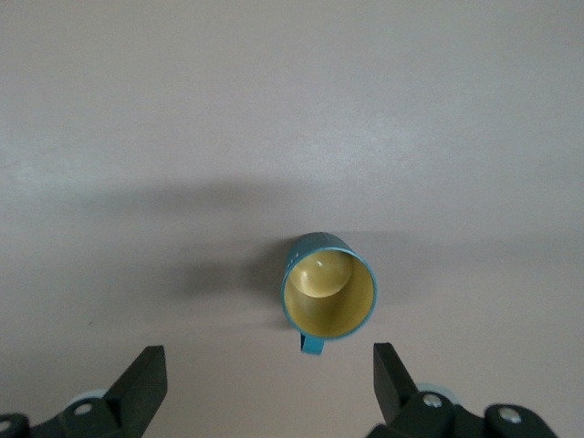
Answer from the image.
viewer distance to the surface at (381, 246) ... 15 inches
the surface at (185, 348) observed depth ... 16 inches
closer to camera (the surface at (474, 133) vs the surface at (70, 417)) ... the surface at (70, 417)
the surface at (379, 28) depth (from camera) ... 14 inches
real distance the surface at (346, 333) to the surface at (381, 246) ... 5 inches
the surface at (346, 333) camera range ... 12 inches
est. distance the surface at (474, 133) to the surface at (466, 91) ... 2 inches
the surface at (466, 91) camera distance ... 14 inches
